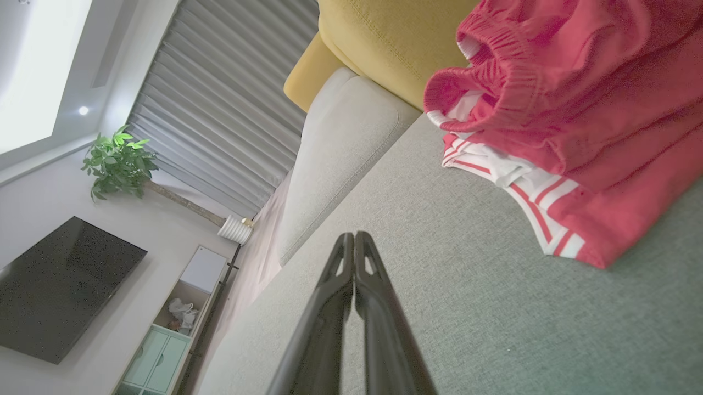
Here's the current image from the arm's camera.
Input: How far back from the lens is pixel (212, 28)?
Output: 3.09m.
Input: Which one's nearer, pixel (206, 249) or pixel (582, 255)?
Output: Pixel (582, 255).
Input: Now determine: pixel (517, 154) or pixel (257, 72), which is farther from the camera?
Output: Pixel (257, 72).
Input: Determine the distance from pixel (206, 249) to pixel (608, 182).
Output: 3.25m.
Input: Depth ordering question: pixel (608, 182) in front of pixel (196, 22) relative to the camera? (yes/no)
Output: Yes.
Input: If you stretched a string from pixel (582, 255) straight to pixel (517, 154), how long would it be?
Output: 0.07m.
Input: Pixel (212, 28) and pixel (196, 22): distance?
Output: 0.19m.
